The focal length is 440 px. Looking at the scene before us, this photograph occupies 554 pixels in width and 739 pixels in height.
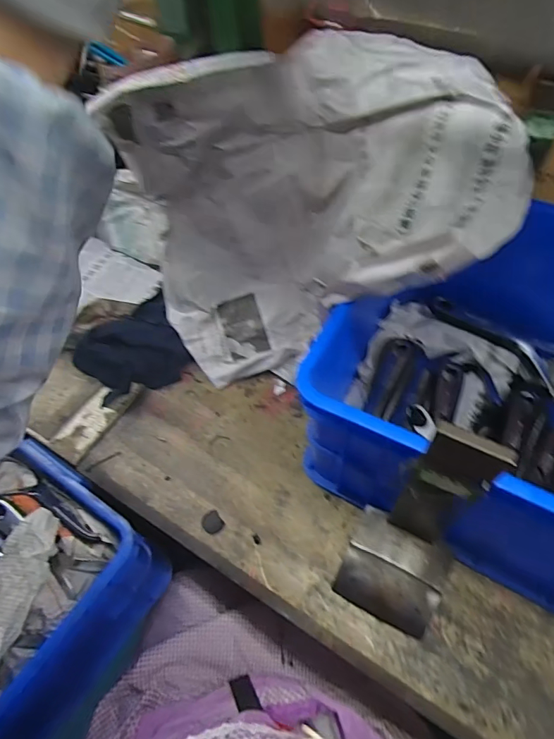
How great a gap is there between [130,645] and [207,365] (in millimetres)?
400

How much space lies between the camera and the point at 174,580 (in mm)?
643

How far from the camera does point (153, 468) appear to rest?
55.8 centimetres

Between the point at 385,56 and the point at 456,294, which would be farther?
the point at 456,294

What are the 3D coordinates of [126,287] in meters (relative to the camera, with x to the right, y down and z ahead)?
(-0.250, -0.136, 0.737)

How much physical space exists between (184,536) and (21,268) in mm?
389

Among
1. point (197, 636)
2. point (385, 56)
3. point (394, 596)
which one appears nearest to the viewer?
point (394, 596)

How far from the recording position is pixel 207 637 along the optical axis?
58.5 cm

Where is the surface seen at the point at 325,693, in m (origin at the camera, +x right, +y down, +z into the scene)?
(0.062, 0.409, 0.561)

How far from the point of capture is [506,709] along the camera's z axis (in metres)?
0.410

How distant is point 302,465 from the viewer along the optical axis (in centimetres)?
54.7

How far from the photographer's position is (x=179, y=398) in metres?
0.614

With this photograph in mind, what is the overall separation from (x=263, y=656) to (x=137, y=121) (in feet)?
2.220

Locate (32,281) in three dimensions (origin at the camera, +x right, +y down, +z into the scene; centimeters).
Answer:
(-11.4, -4.1, 20.7)

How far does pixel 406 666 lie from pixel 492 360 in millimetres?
379

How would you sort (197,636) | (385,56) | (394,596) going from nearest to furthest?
(394,596), (385,56), (197,636)

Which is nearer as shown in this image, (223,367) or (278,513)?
(278,513)

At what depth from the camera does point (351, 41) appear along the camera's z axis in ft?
1.645

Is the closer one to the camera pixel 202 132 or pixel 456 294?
pixel 202 132

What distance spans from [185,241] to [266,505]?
1.171ft

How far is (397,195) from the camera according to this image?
462 millimetres

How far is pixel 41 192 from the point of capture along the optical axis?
18.4 centimetres

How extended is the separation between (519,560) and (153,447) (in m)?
0.442
